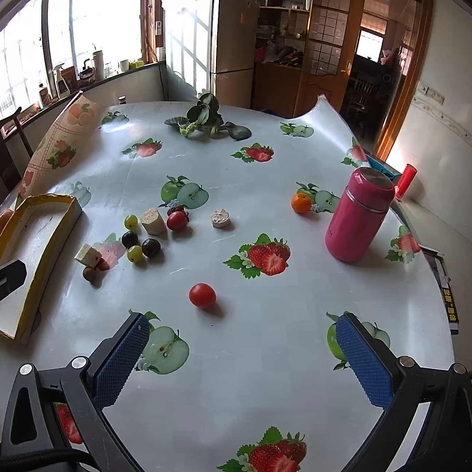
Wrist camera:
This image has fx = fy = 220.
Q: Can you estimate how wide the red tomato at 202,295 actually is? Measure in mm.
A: roughly 33 mm
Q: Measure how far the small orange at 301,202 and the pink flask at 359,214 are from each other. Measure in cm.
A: roughly 12.6 cm
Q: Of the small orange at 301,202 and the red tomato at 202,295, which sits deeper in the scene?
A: the small orange
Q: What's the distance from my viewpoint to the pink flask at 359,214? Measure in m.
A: roughly 0.251 m
